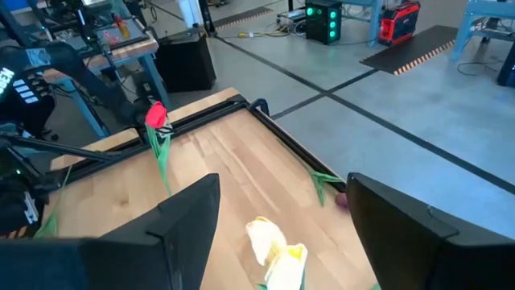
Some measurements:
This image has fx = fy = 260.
Q1. For alignment with the yellow tulip near (283, 257), is a rightward move of the end effector required? Write 1 for yes and 0 for no.
A1. 1

Q2. How far in front of the end effector tip, along its axis, is the yellow tulip near (283, 257)? In centimetres, please. Just the number.
A2. 8.0

Q3. In the gripper frame, how far must I translate up or down so I'm aligned with the yellow tulip near (283, 257)? In centimetres, please.
A3. 11.5 down

